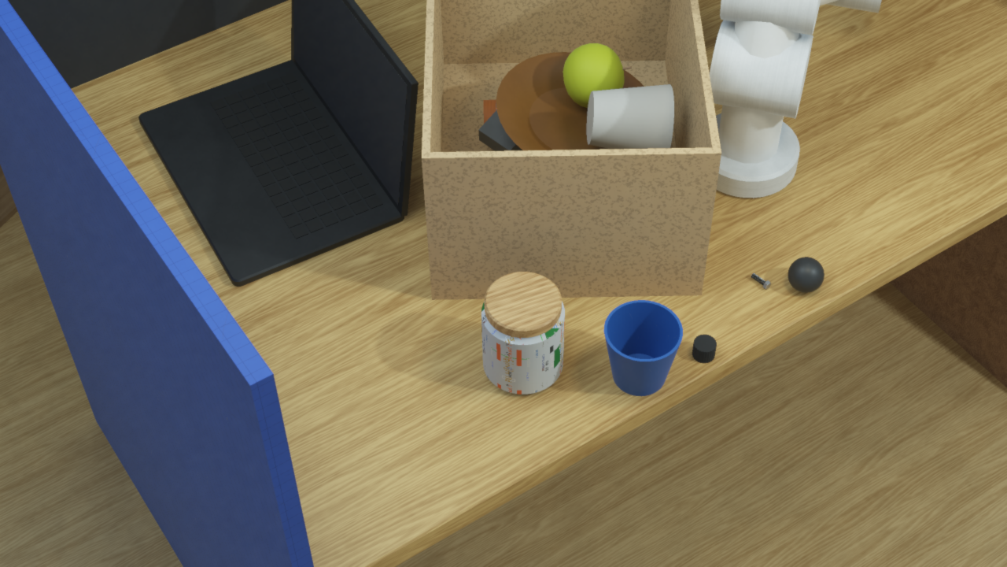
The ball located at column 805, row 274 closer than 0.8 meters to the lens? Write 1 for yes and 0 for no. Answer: 0
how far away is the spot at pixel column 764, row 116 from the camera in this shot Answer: 1.69 meters
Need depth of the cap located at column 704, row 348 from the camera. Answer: 1.59 meters
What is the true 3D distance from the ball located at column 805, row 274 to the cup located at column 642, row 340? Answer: 0.20 meters
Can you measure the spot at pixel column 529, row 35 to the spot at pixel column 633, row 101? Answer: 0.28 meters
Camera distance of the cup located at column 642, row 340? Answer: 1.59 meters
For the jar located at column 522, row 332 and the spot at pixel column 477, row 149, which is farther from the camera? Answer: the spot at pixel column 477, row 149
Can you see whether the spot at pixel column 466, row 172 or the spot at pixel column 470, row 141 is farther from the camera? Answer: the spot at pixel column 470, row 141
